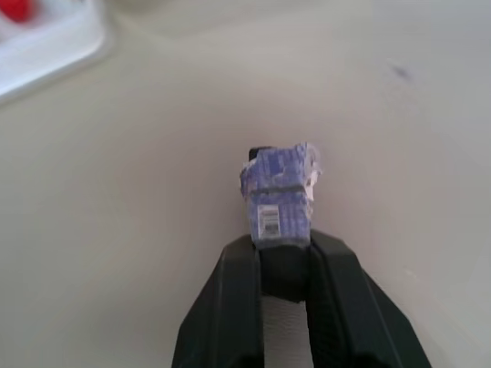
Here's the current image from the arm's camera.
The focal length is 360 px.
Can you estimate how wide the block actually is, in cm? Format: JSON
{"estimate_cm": 2}

